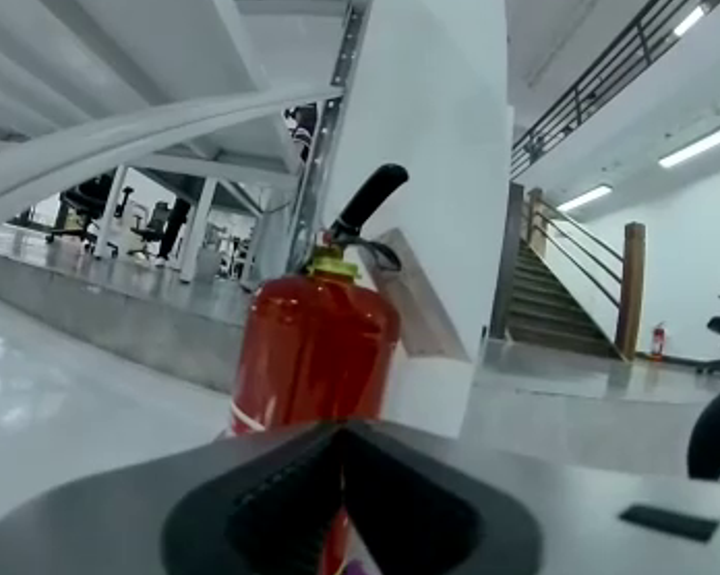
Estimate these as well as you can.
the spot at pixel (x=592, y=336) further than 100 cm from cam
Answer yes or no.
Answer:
Yes.
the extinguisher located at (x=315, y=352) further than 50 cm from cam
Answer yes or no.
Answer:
No.
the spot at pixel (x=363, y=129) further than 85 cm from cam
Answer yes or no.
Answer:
No.
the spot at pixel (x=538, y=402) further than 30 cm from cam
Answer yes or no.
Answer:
Yes.
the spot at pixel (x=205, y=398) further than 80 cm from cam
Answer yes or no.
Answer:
No.
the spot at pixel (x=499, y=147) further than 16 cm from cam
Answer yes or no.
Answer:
Yes.
